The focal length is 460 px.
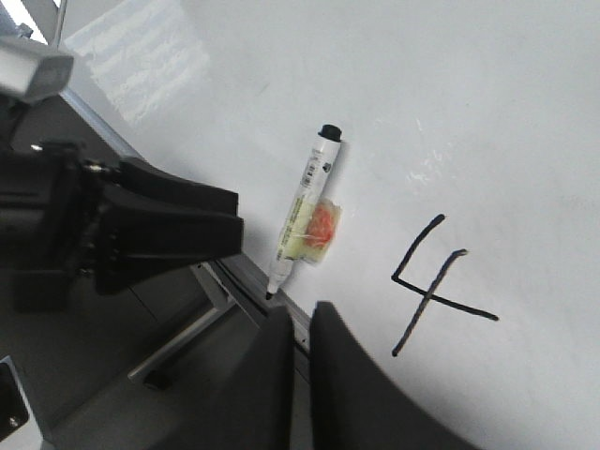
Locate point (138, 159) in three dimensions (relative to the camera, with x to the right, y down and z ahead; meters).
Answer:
(-0.096, -0.032, 0.269)

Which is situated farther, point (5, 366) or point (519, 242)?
point (5, 366)

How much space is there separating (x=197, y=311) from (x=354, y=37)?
3.748 feet

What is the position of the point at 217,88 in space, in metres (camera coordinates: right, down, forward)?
(-0.075, -0.111, 0.404)

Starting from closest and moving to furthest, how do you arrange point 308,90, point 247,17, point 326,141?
point 326,141 → point 308,90 → point 247,17

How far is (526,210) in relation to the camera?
9.00 inches

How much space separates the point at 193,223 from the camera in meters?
0.238

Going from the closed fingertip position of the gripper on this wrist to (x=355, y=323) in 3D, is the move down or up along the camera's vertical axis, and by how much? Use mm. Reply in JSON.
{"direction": "down", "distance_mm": 39}

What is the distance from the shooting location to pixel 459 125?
0.826ft

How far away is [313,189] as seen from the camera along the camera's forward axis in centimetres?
29.9

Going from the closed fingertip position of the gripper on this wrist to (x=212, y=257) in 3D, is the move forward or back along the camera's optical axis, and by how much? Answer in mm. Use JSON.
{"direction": "forward", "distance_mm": 133}

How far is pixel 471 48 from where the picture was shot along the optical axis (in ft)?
0.811

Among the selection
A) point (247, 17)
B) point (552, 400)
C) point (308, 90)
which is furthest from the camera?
point (247, 17)

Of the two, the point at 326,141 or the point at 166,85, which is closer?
the point at 326,141

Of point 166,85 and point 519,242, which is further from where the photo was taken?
point 166,85

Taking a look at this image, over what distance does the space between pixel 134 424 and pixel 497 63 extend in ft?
4.314

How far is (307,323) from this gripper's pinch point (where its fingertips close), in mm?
215

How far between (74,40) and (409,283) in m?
0.575

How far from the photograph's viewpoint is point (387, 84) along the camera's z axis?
0.283 metres

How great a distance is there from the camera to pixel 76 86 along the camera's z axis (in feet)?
2.024

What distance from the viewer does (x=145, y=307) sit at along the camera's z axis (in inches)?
48.10

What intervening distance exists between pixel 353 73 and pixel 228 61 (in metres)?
0.139

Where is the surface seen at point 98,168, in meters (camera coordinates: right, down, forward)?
(-0.108, -0.025, 0.244)

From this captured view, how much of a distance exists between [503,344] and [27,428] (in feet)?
1.327

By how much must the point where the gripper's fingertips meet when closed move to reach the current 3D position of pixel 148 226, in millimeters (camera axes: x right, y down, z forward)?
(-77, -26, 110)

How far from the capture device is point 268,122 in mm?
358

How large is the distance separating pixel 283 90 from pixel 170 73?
0.170m
